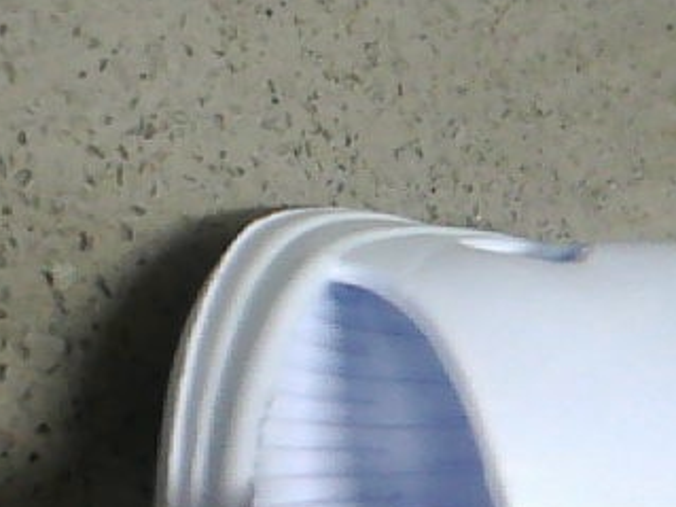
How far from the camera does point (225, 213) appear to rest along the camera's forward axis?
181mm

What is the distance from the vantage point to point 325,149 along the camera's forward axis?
0.206 m

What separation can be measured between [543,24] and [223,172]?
5.35 inches

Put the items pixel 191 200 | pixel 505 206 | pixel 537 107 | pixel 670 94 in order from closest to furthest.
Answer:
pixel 191 200 → pixel 505 206 → pixel 537 107 → pixel 670 94

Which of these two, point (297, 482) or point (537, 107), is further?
point (537, 107)

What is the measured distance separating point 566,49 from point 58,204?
181 mm

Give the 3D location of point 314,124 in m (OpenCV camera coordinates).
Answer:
(-0.005, -0.025, 0.205)

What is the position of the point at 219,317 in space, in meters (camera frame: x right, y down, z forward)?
(-0.016, 0.009, 0.144)

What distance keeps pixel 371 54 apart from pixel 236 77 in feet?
0.143

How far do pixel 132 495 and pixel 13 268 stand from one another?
0.126ft

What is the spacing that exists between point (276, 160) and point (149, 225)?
36 mm

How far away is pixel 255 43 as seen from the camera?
19.7 centimetres

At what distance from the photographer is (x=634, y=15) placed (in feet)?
1.097

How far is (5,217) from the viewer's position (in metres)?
0.146

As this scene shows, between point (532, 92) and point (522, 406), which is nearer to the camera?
point (522, 406)

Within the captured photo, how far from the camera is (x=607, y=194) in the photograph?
0.296 m

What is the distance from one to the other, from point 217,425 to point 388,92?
0.371 ft

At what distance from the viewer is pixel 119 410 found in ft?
0.509

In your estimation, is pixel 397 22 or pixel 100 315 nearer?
pixel 100 315

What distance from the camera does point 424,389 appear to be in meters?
0.161

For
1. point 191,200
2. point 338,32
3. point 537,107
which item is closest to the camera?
point 191,200

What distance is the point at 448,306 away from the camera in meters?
0.160

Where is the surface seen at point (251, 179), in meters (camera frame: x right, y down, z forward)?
(-0.016, -0.013, 0.188)
